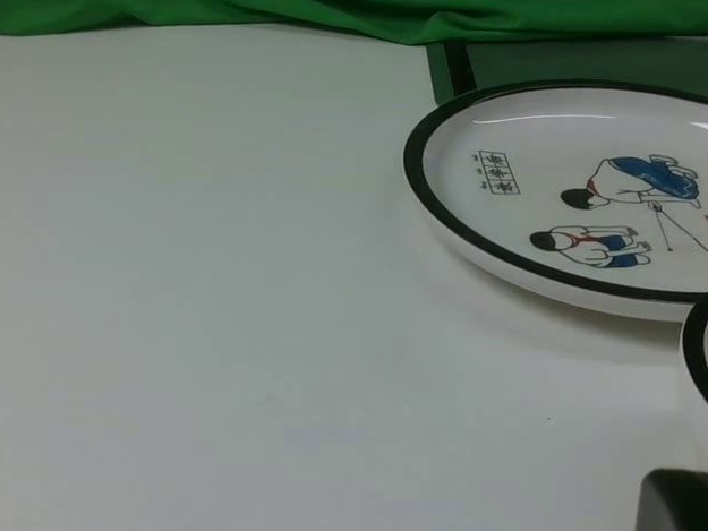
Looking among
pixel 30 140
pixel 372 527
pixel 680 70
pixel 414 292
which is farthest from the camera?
pixel 680 70

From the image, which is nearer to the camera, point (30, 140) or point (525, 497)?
point (525, 497)

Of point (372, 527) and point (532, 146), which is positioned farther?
point (532, 146)

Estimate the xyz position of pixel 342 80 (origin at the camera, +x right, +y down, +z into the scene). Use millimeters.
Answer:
(-6, -101, 561)

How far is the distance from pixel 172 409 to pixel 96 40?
0.329m

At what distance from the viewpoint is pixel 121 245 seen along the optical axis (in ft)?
1.363

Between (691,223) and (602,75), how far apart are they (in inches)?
6.38

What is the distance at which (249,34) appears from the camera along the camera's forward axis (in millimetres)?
613

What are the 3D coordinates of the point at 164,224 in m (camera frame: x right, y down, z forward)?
(-0.080, -0.017, 0.430)

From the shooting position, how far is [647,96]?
50.6cm

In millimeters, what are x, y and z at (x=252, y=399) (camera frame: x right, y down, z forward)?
(-34, 45, 341)

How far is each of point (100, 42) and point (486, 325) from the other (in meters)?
0.326

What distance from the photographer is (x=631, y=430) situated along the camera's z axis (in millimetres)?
337

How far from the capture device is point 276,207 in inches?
17.59

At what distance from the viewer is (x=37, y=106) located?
1.700ft

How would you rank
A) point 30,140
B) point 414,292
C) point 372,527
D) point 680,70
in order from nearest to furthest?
point 372,527 → point 414,292 → point 30,140 → point 680,70

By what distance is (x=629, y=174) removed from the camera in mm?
470

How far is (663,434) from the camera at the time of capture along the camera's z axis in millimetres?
336

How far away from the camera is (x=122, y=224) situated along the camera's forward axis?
0.429 meters

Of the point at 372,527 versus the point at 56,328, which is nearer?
the point at 372,527

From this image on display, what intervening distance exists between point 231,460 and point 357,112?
0.258m

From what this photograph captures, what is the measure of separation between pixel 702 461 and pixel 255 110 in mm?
318

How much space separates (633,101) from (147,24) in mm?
291
